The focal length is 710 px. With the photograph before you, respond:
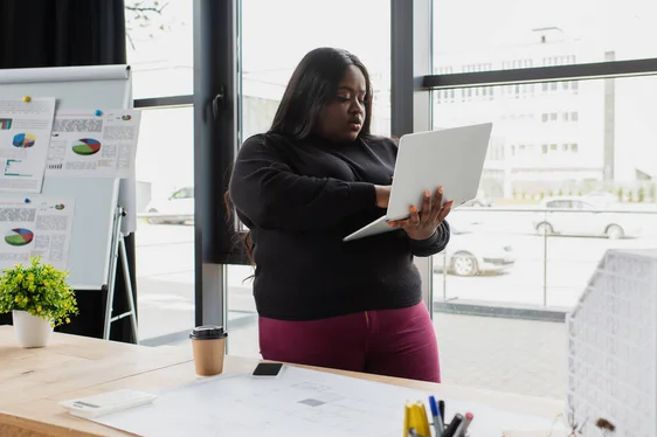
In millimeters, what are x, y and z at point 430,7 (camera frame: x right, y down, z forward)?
(406, -837, 2797)

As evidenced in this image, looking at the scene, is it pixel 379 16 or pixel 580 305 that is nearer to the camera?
pixel 580 305

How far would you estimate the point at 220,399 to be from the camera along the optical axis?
129 cm

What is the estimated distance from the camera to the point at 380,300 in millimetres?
1694

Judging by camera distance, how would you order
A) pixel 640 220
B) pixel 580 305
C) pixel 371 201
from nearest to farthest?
pixel 580 305, pixel 371 201, pixel 640 220

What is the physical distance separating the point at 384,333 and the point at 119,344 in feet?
2.34

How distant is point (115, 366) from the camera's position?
1.61 metres

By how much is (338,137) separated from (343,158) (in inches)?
2.4

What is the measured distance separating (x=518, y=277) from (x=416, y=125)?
702mm

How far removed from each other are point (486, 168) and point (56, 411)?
6.20 feet

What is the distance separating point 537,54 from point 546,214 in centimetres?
59

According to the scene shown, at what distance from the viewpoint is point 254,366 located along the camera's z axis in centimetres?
155

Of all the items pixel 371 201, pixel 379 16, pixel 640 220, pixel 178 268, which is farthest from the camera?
pixel 178 268

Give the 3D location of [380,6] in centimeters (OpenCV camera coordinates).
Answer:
(21, -87, 288)

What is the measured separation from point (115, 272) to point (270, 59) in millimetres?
1185

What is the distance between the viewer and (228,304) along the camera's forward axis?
3.35 meters

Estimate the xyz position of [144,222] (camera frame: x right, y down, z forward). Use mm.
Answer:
(-916, 20, 3515)

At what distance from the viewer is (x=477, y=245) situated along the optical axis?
274 centimetres

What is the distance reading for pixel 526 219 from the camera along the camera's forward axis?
2.65m

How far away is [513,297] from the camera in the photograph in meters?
2.71

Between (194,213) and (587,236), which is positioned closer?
(587,236)

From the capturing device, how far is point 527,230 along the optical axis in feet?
8.68
